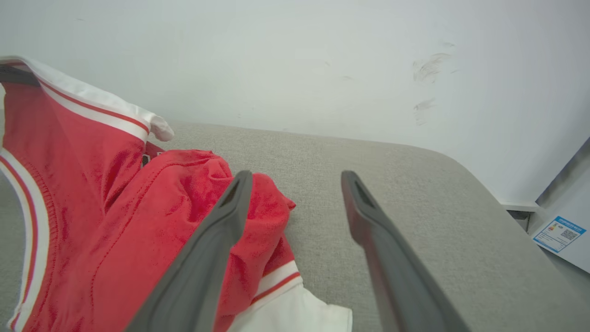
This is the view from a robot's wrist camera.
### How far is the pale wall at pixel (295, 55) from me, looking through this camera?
52.4 centimeters.

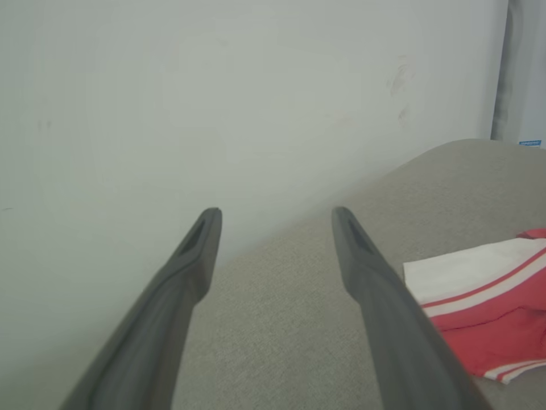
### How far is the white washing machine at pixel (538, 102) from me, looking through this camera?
90.3 centimeters.

